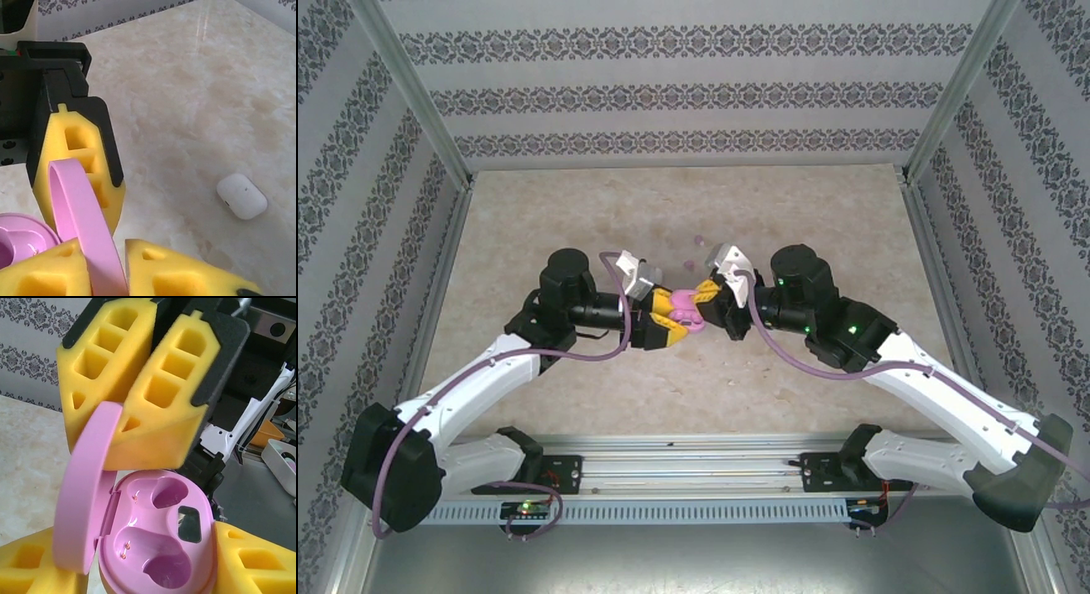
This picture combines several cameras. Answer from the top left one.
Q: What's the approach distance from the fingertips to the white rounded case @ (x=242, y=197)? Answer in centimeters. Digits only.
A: 25.9
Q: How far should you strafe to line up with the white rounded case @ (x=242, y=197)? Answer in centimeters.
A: 16.4 to the right
